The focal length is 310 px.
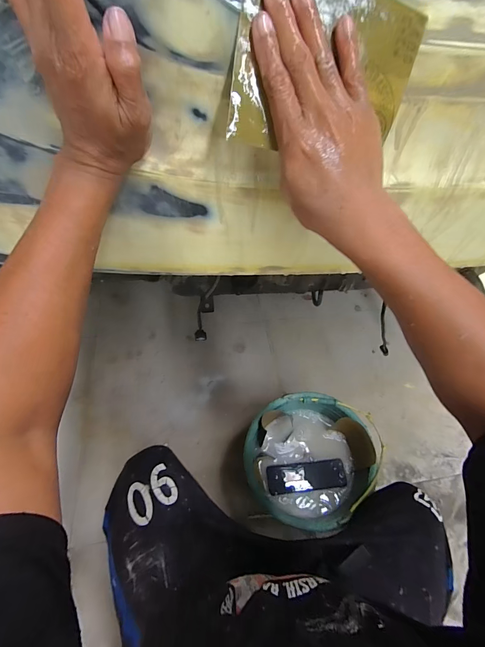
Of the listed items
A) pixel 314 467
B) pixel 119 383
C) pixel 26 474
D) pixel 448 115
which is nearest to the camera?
pixel 26 474

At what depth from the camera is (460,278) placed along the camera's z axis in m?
0.252

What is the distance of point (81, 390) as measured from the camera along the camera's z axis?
3.283 ft

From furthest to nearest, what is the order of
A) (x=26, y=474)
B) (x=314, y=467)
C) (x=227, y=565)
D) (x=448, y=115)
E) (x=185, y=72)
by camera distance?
(x=314, y=467)
(x=227, y=565)
(x=448, y=115)
(x=185, y=72)
(x=26, y=474)

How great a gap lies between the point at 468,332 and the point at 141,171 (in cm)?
31.6

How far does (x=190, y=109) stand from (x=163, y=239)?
0.140 m

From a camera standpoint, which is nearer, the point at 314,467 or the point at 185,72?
the point at 185,72

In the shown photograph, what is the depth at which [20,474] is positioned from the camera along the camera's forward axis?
21.0 centimetres

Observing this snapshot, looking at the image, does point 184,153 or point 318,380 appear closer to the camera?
point 184,153

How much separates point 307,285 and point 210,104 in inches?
19.97

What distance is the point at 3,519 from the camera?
7.63 inches

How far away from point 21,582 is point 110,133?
29.1cm

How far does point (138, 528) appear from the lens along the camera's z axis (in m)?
0.515

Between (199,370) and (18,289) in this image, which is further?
(199,370)

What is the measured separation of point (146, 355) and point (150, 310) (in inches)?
7.16

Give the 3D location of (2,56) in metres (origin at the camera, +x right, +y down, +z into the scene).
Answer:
(-0.188, -0.208, 0.241)

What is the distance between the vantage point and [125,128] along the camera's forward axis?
0.217 m

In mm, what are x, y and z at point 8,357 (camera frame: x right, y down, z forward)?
(-163, 23, 215)

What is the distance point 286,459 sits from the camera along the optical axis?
75.9cm

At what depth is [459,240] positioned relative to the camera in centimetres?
40.7

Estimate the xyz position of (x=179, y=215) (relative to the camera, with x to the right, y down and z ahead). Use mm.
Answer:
(-68, -116, 333)

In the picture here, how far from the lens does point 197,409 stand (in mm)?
953

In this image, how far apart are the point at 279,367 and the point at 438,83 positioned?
2.904 ft
